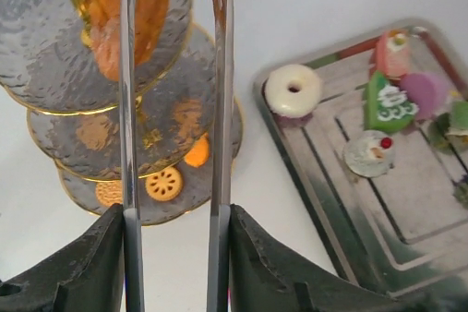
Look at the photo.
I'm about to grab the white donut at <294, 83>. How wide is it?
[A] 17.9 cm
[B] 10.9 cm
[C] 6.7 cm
[C]
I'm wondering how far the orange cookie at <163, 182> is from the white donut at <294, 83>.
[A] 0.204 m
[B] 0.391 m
[A]
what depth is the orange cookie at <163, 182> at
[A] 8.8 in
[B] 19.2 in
[B]
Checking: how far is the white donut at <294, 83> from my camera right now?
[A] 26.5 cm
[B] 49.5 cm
[B]
